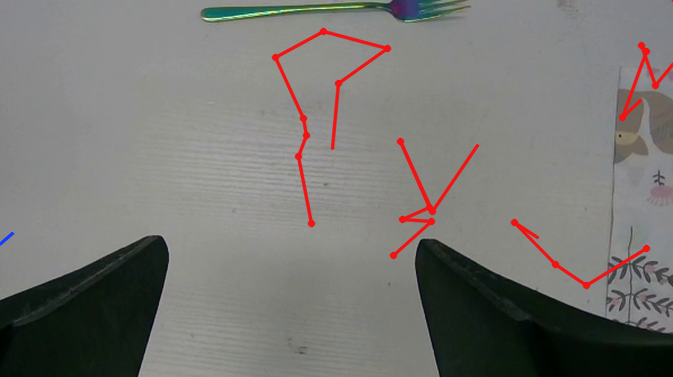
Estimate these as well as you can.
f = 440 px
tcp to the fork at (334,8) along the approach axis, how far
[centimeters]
Approx. 26.0 centimeters.
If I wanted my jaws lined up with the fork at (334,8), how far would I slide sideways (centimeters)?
I'd say 2.5 centimeters right.
